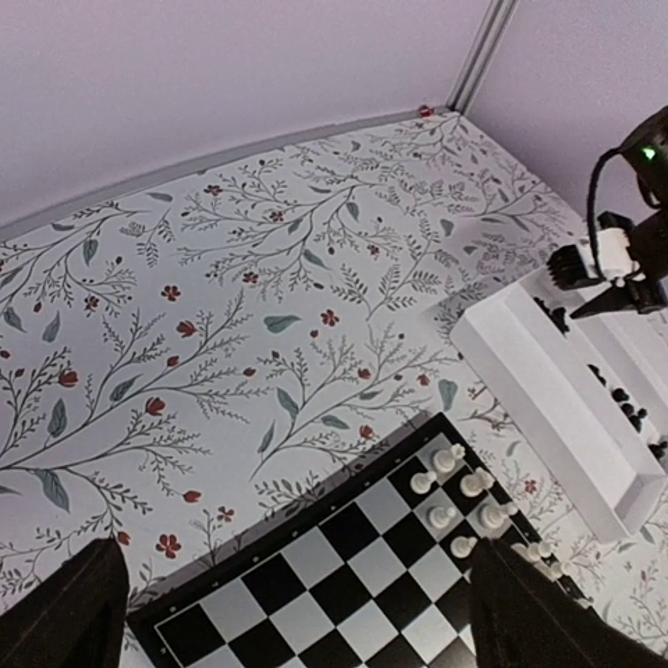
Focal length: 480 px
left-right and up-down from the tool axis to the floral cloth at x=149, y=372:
0.115 meters left; 0.099 meters down
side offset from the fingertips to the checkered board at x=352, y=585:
0.037 meters right
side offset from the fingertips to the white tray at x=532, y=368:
0.237 meters right
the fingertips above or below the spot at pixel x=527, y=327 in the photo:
below
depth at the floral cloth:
0.359 meters
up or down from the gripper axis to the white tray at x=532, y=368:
down
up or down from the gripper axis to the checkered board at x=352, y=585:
down
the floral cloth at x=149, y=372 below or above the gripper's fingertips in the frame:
above
